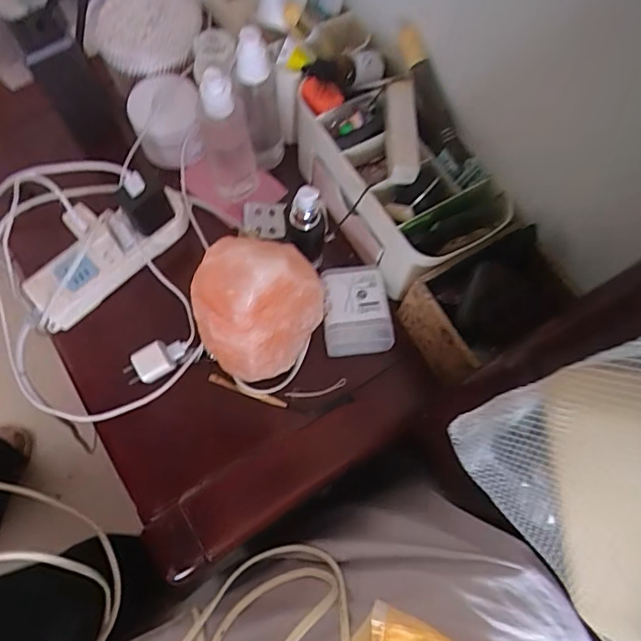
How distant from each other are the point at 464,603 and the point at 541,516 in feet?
0.50

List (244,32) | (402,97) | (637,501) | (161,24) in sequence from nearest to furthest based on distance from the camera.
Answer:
(637,501), (244,32), (402,97), (161,24)

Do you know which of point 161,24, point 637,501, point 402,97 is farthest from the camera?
point 161,24

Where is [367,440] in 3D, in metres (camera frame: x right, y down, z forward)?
(0.047, 0.122, 0.517)

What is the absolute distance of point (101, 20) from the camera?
1.873 feet

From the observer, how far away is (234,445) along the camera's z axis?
1.627ft

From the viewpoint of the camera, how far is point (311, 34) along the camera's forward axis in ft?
1.60

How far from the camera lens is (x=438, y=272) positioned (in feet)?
1.49

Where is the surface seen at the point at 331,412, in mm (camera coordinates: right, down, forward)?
(11, 93, 519)

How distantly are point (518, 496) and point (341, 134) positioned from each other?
348 millimetres

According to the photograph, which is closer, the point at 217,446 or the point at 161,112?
the point at 217,446

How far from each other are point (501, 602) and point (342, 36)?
1.727ft

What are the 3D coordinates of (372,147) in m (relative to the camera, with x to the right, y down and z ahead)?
(0.049, -0.165, 0.488)

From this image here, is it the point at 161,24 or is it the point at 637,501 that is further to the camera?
the point at 161,24

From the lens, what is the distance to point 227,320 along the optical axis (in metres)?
0.38

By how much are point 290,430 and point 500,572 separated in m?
0.22

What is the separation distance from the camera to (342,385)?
1.687 feet

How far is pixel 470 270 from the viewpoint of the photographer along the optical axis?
1.508 ft

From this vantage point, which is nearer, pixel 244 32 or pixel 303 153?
pixel 244 32

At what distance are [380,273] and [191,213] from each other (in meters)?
0.22

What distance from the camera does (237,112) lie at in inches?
19.08

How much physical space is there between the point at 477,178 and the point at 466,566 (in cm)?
33.6

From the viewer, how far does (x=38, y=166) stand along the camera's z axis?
1.423 ft
